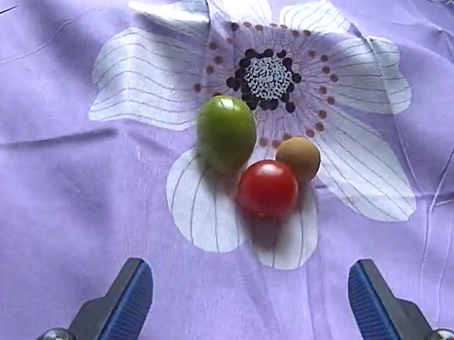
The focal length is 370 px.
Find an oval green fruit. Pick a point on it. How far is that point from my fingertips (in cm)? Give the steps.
Where the fingertips would meet: at (254, 268), depth ≈ 13.1 cm
Oval green fruit: at (225, 132), depth ≈ 19.4 cm
Ahead = object depth - fingertip depth = 19.4 - 13.1 = 6.3 cm
Right of the fingertips ≈ -1.5 cm
Down from the fingertips ≈ -5.6 cm
Total distance = √(ahead² + right² + down²) = √(6.3² + (-1.5)² + (-5.6)²) = 8.6 cm
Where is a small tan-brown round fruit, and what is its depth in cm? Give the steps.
Pixel: (297, 159)
Opposite edges: (284, 140), (316, 173)
Size in the image = √((316 - 284)² + (173 - 140)²) = 46 px
Actual size ≈ 2.6 cm
Depth = focal length × actual size / size in the image = 370 × 2.6 / 46 = 20.9 cm
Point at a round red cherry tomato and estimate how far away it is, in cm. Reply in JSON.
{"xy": [267, 188], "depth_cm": 18.3}
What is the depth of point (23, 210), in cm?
15.1
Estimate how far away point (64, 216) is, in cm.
14.9
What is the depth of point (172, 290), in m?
0.14
